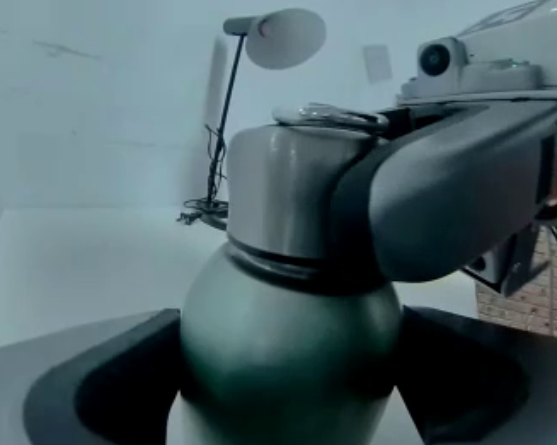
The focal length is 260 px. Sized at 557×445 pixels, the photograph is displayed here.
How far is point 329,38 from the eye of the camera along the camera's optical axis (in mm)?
943

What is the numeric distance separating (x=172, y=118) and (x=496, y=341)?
0.63 m

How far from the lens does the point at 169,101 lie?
519 millimetres

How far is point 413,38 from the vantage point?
1.16 metres

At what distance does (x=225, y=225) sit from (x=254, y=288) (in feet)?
1.35

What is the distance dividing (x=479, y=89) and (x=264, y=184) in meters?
0.11

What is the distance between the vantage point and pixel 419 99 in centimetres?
12.1

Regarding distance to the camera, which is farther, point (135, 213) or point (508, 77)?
point (135, 213)

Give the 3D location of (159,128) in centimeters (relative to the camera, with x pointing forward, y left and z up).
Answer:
(52.0, 26.9, 20.3)

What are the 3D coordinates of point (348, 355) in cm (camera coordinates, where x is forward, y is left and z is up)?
(8.2, -2.3, -4.6)

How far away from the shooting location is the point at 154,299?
9.49 inches

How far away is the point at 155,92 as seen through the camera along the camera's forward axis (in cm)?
48.8

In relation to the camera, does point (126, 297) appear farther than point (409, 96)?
Yes

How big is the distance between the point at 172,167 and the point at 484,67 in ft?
1.97

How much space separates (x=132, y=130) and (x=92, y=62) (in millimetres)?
158

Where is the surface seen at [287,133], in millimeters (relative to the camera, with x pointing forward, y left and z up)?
(69, -2, 25)

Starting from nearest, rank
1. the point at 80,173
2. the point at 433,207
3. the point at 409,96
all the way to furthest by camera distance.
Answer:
the point at 433,207 → the point at 409,96 → the point at 80,173

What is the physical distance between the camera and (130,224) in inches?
16.46

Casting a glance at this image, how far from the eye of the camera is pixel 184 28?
0.48 metres

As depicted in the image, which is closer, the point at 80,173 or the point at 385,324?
the point at 385,324

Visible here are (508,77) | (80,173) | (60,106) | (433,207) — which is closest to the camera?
(433,207)

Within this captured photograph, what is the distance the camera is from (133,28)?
1.314 feet

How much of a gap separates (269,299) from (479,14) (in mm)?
1863
